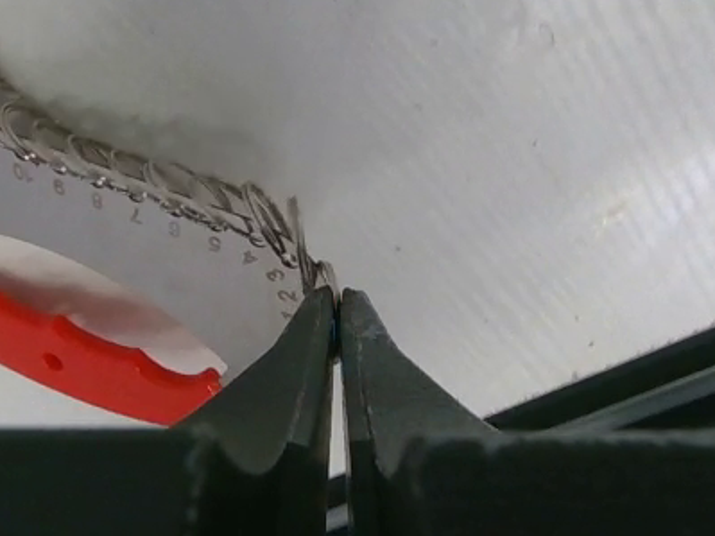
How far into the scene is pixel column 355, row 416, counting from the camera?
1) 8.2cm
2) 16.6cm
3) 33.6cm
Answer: 1
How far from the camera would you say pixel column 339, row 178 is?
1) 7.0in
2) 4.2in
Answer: 1
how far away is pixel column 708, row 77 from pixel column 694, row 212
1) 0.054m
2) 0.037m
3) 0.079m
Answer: 2
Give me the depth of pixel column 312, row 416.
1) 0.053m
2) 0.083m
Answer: 2
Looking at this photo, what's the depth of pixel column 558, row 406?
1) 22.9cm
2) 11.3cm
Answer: 1
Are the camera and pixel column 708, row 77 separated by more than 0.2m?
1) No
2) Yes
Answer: 1
